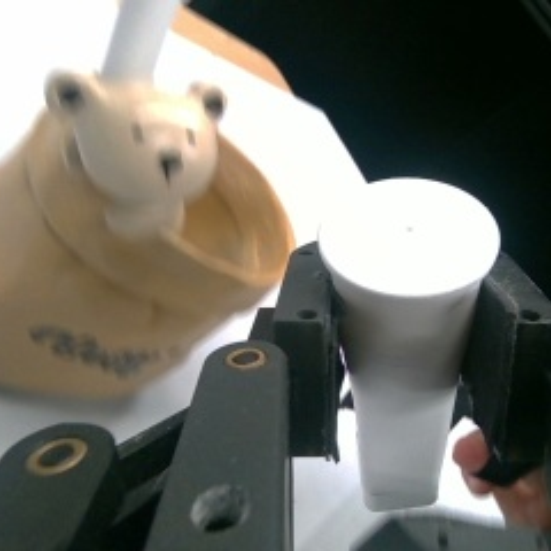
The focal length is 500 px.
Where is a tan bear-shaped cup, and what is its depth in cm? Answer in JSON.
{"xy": [95, 251], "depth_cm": 11.2}
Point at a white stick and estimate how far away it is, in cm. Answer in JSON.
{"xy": [127, 63], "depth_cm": 12.5}
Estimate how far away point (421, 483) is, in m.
0.12
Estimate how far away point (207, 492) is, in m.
0.05
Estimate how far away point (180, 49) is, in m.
0.39
